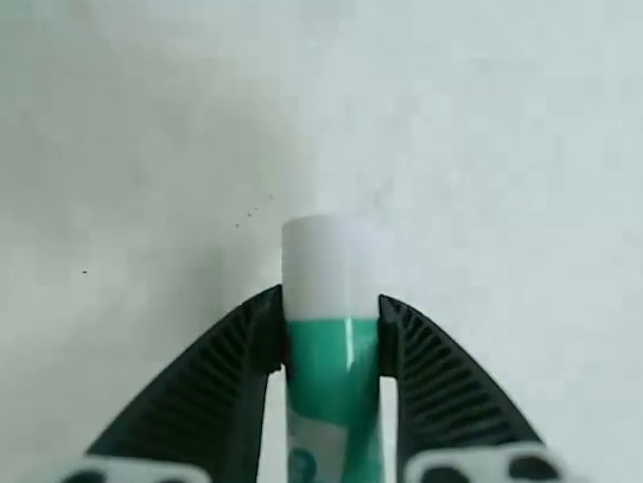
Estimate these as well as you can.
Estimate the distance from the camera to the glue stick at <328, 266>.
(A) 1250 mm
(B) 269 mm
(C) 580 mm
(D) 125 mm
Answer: D
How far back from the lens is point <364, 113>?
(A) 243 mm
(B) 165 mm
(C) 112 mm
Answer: B
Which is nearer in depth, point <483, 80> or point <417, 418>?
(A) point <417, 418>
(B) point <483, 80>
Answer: A
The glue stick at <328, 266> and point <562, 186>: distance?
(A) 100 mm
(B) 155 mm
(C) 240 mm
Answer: A
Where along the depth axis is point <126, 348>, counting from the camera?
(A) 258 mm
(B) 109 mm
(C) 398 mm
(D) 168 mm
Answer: D
